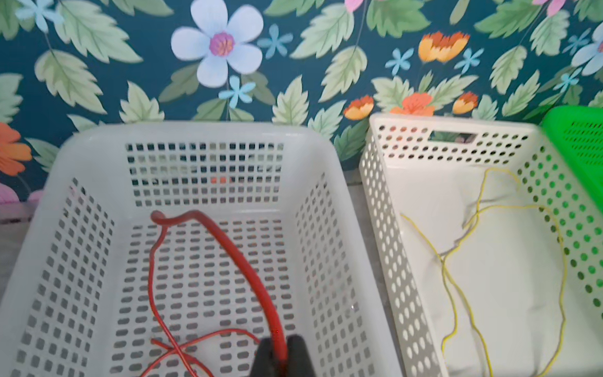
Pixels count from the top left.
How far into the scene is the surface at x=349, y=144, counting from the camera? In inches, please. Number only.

18.4

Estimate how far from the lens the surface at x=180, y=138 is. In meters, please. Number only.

0.341

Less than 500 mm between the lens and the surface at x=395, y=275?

yes

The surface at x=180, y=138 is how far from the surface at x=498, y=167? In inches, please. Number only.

18.0

